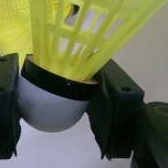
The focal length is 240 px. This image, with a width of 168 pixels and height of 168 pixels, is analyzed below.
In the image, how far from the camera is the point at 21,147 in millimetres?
194

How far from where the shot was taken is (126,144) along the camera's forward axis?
0.286 ft

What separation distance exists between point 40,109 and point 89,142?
127 millimetres

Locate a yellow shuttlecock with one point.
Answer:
[89,22]

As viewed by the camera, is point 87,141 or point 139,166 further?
point 87,141

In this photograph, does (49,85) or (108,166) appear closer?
(49,85)

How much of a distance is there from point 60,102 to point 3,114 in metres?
0.022

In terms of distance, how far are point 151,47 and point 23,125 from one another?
0.441 feet

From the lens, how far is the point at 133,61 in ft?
0.744

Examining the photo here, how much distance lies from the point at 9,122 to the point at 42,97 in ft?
0.055

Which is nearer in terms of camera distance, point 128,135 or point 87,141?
point 128,135

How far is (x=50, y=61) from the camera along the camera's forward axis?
0.089 metres

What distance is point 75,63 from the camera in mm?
89

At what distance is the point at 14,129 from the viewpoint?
0.082 metres

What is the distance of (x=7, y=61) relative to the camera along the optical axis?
10.3 centimetres

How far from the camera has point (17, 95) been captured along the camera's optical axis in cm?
9.2

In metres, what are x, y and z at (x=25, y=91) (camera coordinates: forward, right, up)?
(0.092, -0.023, -0.003)

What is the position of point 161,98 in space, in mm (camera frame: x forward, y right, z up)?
(234, 68, -13)
